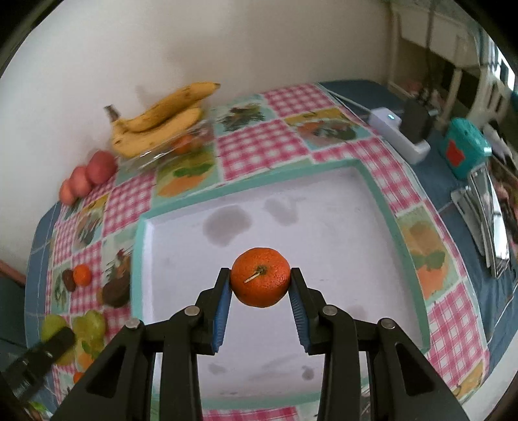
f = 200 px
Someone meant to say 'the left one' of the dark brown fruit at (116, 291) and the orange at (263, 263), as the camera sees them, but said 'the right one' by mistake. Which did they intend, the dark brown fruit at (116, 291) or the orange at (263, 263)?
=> The dark brown fruit
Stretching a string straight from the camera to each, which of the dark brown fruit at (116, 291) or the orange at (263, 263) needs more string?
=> The dark brown fruit
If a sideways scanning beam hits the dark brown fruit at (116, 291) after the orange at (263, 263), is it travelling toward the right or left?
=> Left
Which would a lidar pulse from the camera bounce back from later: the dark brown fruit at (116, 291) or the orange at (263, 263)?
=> The dark brown fruit
